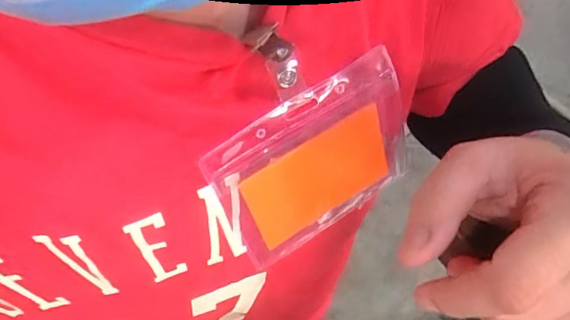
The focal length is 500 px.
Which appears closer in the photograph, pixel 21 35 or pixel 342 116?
pixel 21 35

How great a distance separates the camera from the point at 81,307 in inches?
9.53

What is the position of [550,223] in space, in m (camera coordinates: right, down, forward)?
(0.092, 0.022, 0.172)

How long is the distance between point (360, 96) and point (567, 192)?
0.09m

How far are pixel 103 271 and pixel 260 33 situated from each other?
0.12 m

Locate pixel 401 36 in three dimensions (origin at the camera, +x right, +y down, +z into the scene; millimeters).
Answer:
(60, -64, 257)

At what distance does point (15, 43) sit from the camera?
168 millimetres

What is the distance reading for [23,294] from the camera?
22.9cm

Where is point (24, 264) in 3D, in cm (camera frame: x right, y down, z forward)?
(-11.2, 4.5, 21.5)

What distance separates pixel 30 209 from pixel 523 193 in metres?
0.19

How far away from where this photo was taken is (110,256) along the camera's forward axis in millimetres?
213

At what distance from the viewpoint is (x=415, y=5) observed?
0.850 feet

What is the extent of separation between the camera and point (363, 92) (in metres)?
0.23

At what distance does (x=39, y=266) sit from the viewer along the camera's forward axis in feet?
0.71

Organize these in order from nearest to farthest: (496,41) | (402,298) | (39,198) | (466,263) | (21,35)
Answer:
(21,35)
(39,198)
(466,263)
(496,41)
(402,298)

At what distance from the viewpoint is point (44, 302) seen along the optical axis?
0.775ft

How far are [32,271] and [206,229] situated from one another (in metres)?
0.08

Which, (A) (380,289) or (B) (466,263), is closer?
(B) (466,263)

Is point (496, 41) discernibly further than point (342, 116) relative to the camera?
Yes

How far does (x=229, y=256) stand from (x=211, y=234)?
0.02m

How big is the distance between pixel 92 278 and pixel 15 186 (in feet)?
0.20

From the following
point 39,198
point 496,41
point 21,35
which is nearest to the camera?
point 21,35

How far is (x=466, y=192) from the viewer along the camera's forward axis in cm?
19.9
